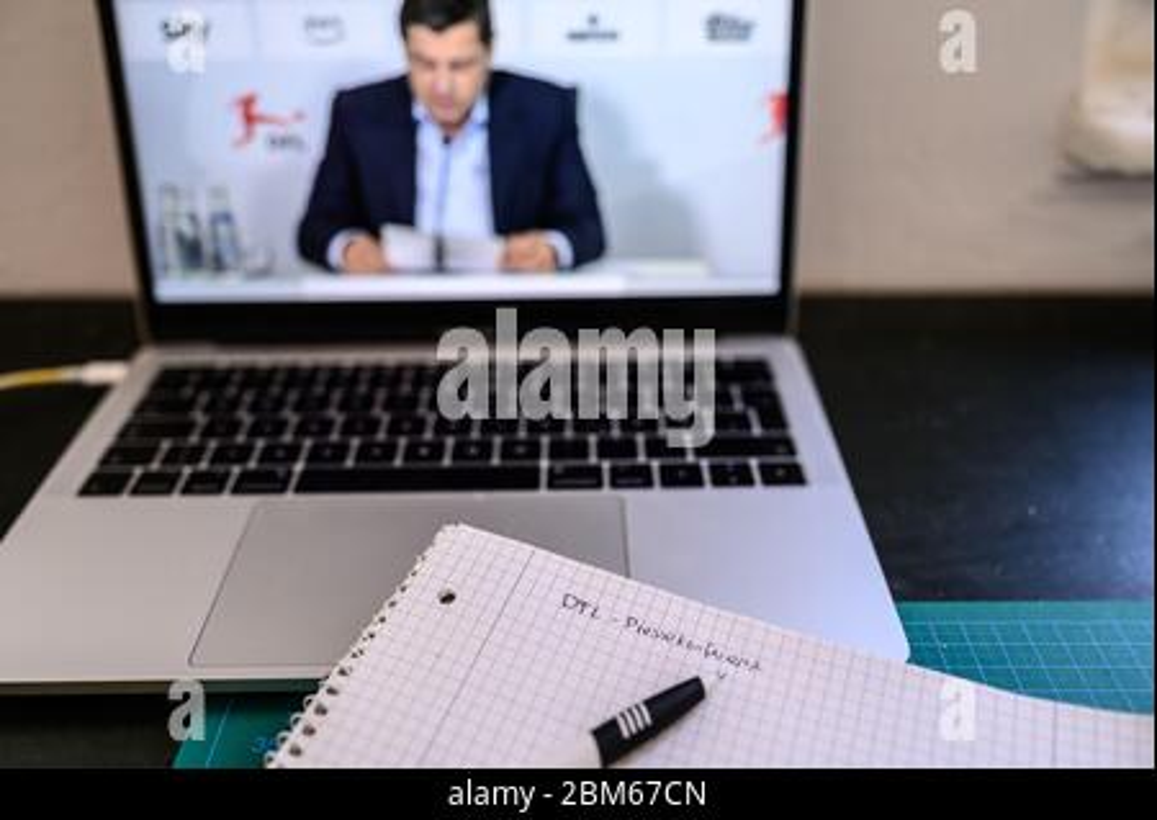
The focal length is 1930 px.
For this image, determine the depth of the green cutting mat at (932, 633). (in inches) 24.6 inches.
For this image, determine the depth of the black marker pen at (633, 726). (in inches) 21.6 inches.
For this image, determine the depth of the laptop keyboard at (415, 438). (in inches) 28.6 inches.
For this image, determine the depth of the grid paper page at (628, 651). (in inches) 22.5 inches.
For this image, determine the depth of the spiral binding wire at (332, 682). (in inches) 22.0 inches.
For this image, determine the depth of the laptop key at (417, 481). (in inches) 27.5 inches.
